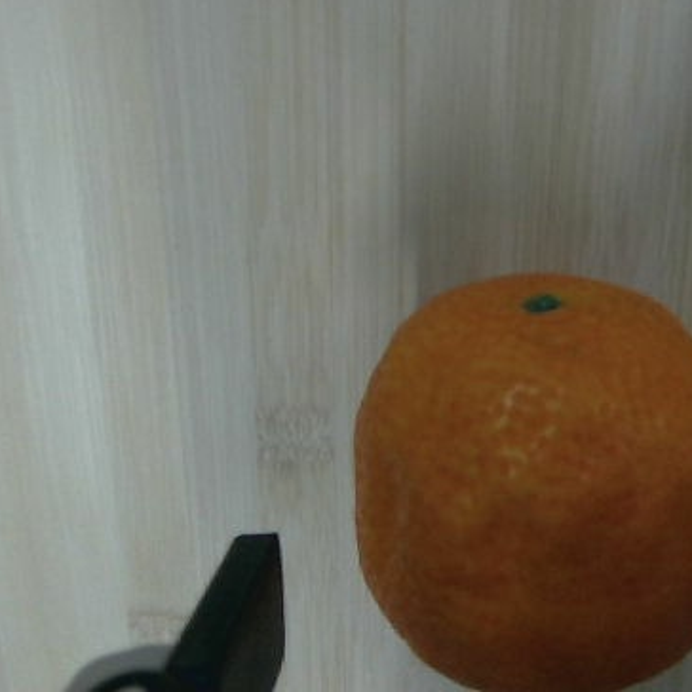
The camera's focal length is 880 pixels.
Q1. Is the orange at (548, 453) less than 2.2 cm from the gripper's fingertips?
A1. No

